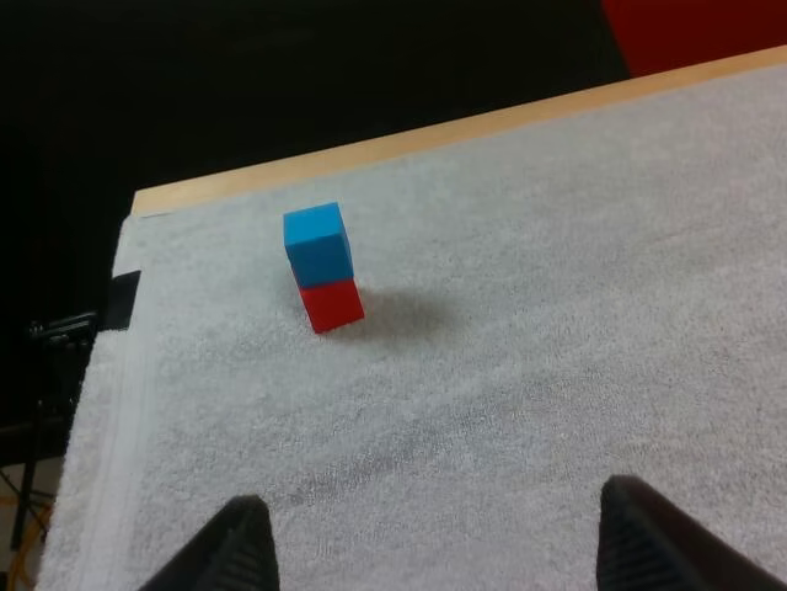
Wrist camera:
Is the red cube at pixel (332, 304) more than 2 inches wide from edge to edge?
no

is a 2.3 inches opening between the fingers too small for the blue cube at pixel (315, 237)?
no

